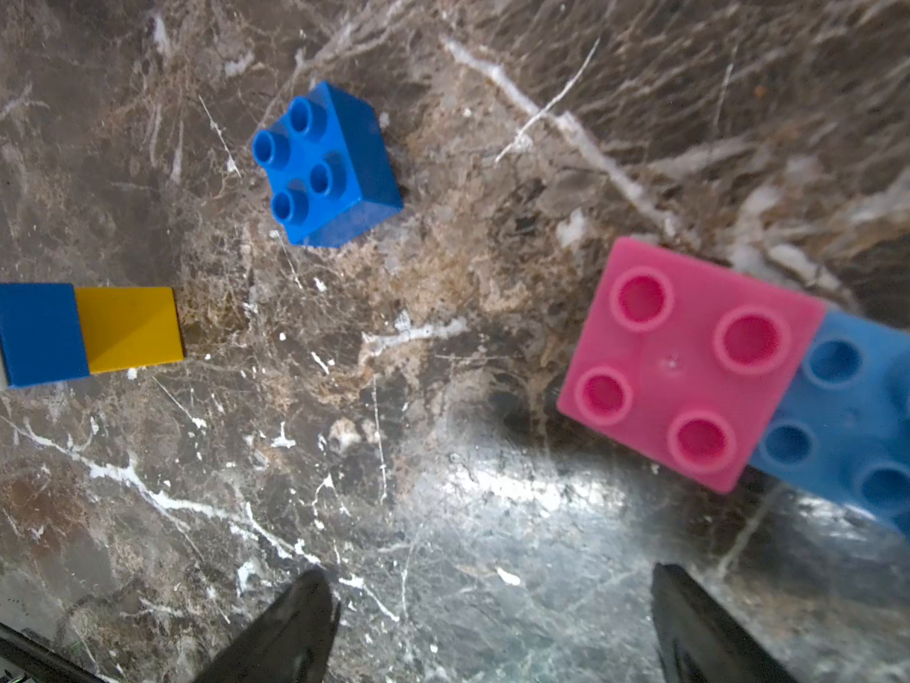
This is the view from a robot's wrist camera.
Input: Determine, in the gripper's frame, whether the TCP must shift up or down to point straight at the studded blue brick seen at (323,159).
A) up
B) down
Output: A
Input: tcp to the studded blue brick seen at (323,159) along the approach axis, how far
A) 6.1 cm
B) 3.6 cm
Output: A
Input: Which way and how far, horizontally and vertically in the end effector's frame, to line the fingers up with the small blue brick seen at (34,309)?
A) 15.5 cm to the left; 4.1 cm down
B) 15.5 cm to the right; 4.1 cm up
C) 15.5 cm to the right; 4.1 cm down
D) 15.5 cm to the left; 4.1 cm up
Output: D
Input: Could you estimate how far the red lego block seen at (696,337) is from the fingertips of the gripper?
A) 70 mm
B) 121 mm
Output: A
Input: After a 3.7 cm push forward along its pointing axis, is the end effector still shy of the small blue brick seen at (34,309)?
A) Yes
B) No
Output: A
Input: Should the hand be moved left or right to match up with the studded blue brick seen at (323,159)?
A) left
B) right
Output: A
